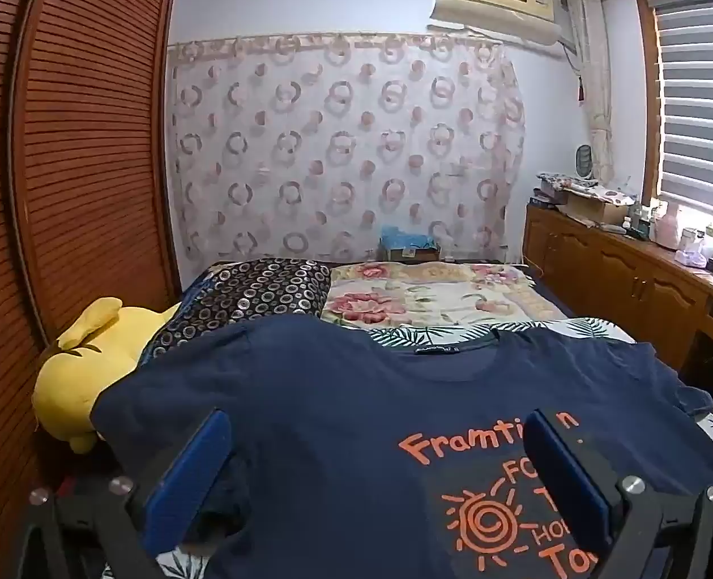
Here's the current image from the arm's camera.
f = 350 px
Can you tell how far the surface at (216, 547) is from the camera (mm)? It's 184 mm away.
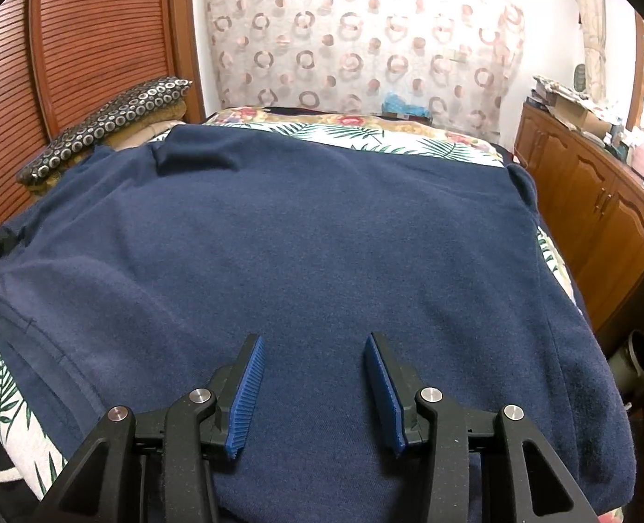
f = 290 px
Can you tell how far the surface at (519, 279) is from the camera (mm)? It's 134 mm away.
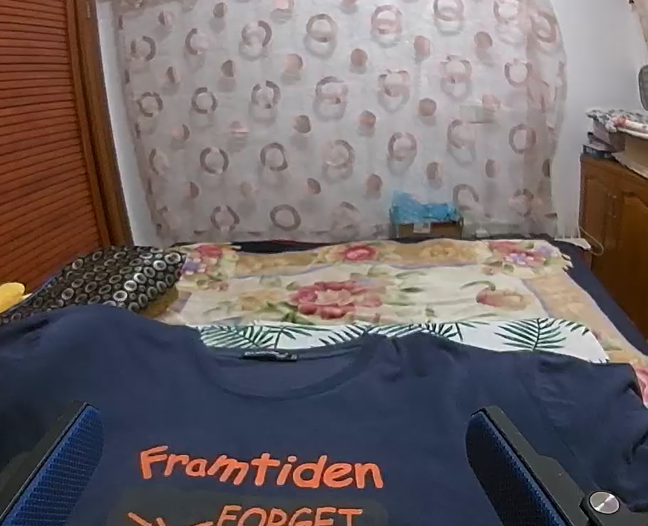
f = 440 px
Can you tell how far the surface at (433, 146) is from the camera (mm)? It's 2056 mm away.
